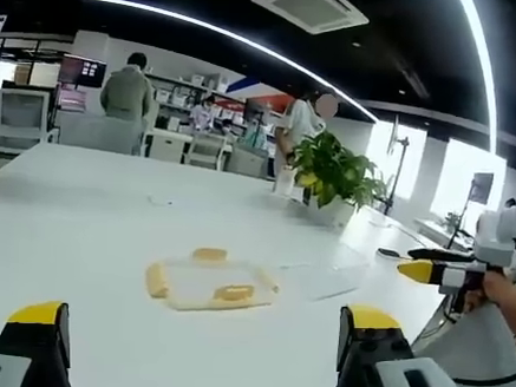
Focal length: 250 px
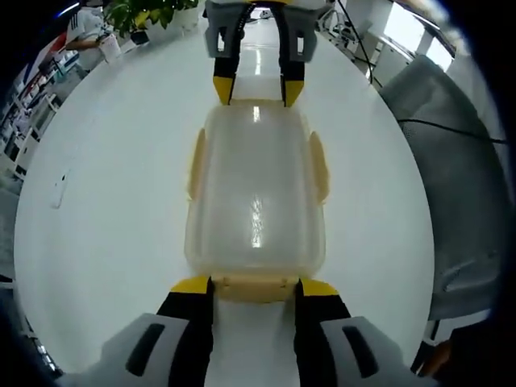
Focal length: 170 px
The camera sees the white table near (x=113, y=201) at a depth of 14.2cm.
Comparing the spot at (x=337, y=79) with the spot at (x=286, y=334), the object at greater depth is the spot at (x=337, y=79).
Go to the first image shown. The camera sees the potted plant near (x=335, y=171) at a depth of 84.8cm.
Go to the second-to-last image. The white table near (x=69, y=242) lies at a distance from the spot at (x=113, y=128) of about 122.8cm.
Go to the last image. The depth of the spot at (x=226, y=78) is 13.4cm.
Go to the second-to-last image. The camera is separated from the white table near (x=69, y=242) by 30.0cm.
